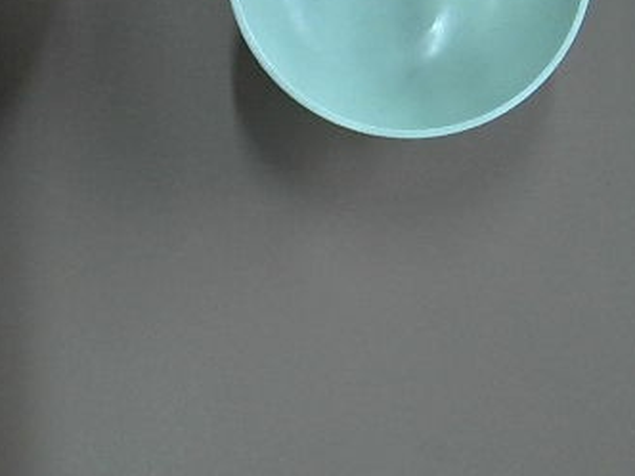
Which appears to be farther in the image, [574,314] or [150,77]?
[574,314]

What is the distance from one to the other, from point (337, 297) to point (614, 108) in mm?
143

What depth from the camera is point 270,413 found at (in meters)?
0.38

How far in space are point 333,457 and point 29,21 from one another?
0.22 meters

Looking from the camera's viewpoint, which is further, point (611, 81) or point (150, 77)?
point (611, 81)

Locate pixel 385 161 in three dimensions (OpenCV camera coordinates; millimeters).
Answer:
(28, -33, 381)

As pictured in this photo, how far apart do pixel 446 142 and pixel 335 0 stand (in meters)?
0.08

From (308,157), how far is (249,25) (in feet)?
0.24

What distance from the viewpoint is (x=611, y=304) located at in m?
0.40

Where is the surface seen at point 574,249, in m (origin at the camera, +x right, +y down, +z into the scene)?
(0.108, 0.005, 0.394)

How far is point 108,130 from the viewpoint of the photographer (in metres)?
0.36

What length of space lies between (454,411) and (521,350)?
39mm

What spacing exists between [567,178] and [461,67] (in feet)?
0.23

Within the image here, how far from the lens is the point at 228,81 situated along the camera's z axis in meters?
0.37

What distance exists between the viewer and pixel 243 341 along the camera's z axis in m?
0.37

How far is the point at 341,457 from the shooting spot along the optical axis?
0.38 m

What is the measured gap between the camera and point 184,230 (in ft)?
1.21

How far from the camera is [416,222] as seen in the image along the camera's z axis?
15.10 inches

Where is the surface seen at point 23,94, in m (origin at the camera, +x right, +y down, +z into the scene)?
(-0.122, -0.060, 0.357)

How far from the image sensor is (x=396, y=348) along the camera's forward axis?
38.4 centimetres
